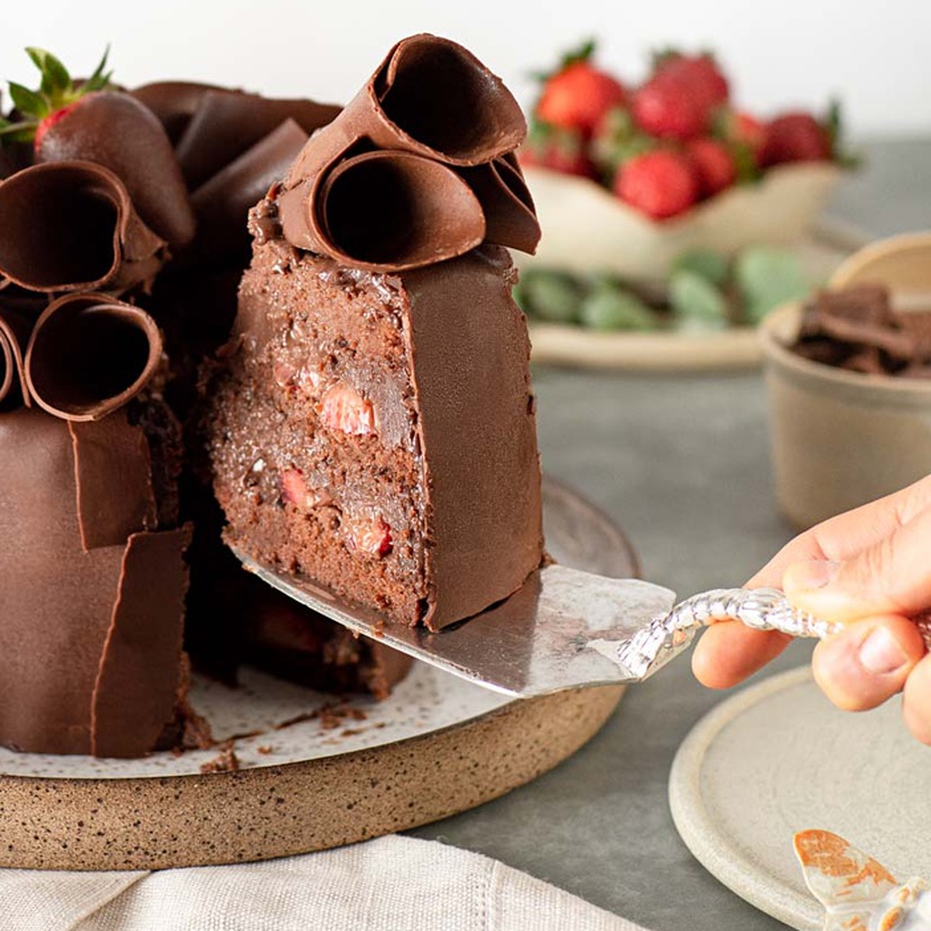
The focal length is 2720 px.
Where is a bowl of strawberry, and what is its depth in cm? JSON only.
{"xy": [670, 167], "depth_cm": 120.2}
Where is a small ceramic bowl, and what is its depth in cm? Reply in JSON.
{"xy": [658, 244], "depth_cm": 120.2}
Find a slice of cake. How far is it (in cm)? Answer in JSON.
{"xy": [387, 354], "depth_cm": 72.2}
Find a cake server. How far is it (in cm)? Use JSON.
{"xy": [565, 631], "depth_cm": 73.9}
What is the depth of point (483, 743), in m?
0.749
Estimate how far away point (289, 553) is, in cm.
77.2
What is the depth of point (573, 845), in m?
0.742
